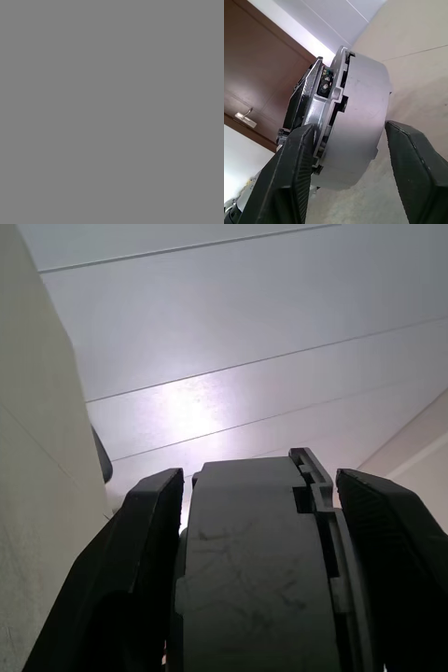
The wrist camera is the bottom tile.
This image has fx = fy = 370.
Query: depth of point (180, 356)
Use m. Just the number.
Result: 0.90
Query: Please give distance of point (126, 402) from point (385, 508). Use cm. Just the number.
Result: 97
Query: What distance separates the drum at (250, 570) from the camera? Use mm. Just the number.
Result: 70
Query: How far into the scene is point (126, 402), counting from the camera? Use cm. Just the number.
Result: 99
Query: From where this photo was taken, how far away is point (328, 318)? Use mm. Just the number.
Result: 920
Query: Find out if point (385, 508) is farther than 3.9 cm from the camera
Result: Yep.
